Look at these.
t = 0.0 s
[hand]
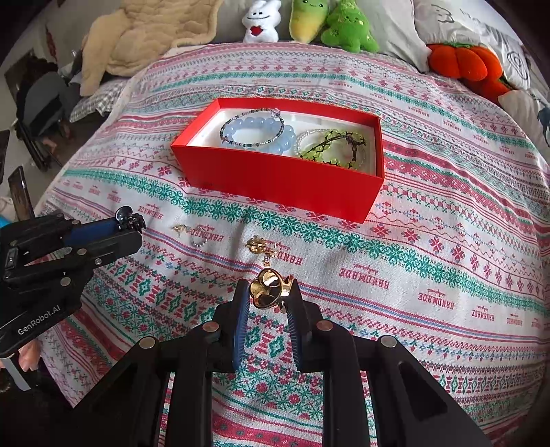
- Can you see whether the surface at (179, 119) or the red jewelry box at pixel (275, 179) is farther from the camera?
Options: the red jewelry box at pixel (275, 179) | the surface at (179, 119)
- the surface at (179, 119)
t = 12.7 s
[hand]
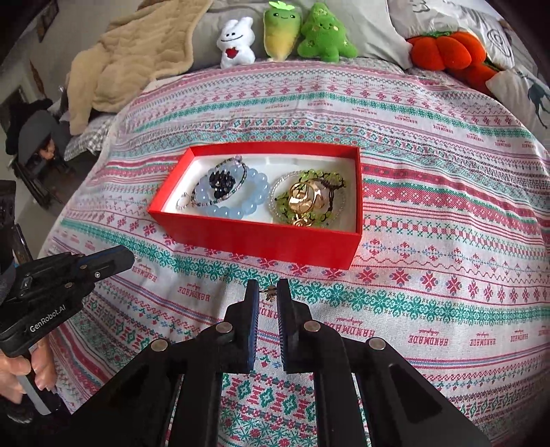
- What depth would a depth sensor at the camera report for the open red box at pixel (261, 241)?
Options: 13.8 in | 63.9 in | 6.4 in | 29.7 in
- 6.4 in
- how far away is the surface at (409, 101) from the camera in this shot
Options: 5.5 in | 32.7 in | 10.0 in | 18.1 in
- 10.0 in
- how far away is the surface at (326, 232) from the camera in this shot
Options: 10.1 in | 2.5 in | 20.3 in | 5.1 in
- 5.1 in
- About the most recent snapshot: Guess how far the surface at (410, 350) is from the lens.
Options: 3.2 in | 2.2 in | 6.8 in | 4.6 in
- 4.6 in
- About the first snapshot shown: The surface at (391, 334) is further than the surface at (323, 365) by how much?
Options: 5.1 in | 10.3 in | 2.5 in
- 2.5 in
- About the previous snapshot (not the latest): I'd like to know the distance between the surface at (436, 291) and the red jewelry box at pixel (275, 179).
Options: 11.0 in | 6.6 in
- 6.6 in
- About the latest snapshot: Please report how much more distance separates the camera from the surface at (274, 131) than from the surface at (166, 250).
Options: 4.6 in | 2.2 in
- 2.2 in
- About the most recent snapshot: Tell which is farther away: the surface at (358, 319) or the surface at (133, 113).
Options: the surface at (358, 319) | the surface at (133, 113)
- the surface at (133, 113)
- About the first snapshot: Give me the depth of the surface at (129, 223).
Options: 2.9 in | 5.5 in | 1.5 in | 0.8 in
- 5.5 in
